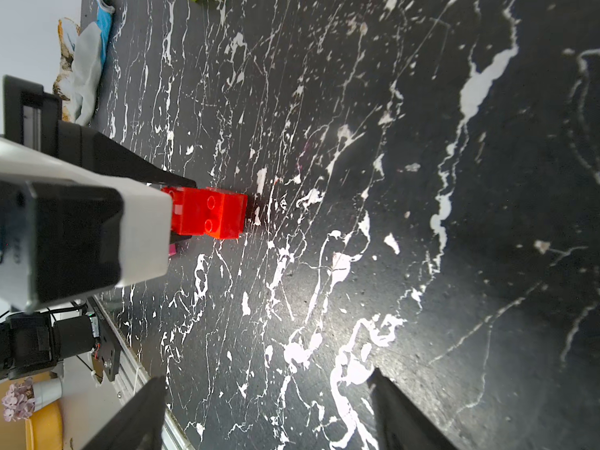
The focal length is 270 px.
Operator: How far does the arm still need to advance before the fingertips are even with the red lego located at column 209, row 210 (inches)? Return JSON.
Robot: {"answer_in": 4.9}
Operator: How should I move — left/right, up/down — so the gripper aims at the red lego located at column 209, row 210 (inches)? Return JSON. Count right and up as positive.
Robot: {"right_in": -1.8, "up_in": 0.6}
